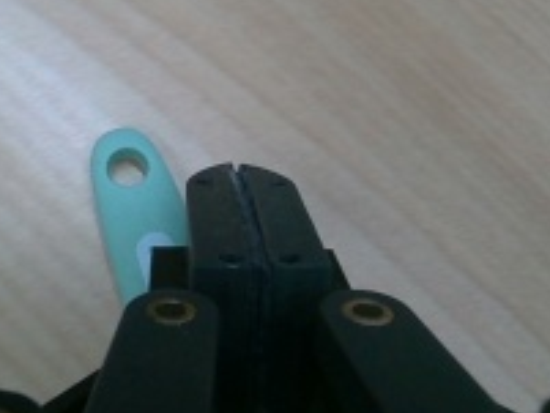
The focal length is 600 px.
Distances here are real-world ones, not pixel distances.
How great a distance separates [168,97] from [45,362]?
2.31 inches

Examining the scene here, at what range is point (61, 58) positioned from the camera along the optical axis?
0.120 m

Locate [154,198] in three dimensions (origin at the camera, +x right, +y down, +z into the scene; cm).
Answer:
(-2.4, -0.2, 11.8)

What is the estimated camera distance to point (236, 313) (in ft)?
0.258

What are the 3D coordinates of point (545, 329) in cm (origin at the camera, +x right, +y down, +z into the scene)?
(5.4, 2.5, 13.1)

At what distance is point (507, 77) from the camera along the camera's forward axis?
14.3cm

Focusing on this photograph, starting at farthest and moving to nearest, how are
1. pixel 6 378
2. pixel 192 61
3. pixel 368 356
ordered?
pixel 192 61
pixel 6 378
pixel 368 356

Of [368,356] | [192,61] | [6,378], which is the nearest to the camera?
[368,356]

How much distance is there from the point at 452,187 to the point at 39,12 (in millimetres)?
97

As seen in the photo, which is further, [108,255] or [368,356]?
[108,255]

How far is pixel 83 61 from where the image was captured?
0.398 feet

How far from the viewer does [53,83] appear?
0.119 m

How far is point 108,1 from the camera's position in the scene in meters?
0.125

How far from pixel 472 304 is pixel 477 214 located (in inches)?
0.75

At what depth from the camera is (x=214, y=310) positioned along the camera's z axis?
72mm

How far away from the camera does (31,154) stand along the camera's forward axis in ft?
0.376

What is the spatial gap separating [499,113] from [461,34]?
20mm

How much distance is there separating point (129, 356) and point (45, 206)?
61mm

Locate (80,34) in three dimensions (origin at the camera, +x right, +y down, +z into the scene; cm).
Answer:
(-4.2, -3.7, 12.2)

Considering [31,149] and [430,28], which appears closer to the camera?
[31,149]

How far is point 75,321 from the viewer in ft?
0.361

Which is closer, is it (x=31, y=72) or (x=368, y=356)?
(x=368, y=356)

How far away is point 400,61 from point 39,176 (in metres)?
0.083
